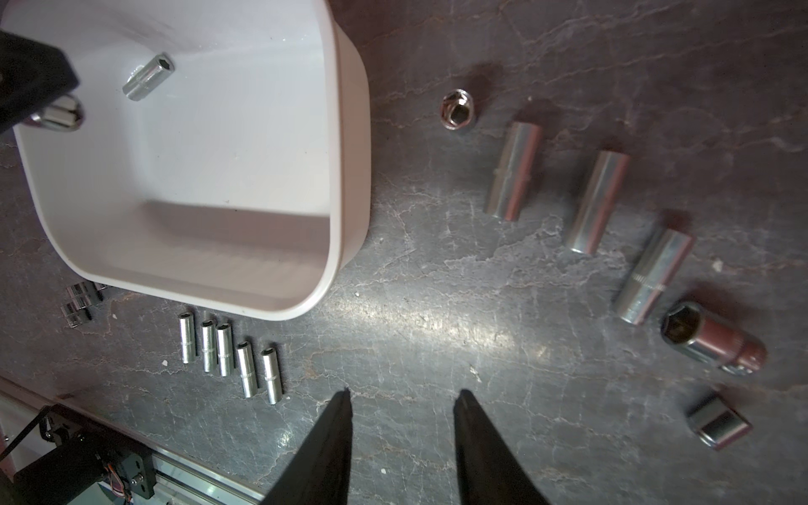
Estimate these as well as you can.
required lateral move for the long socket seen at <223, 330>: Left.
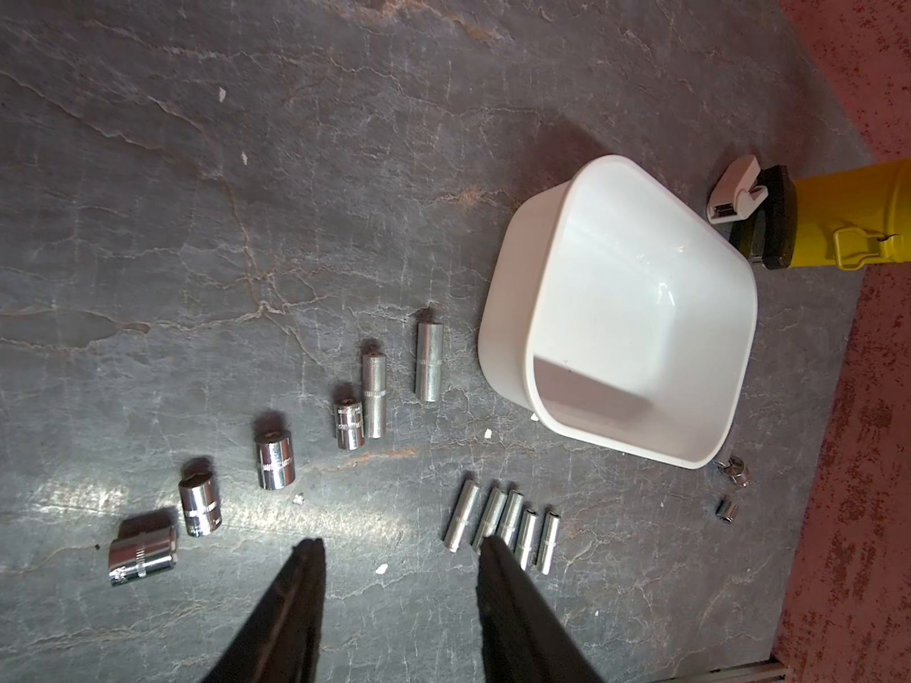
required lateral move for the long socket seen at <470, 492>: Right.
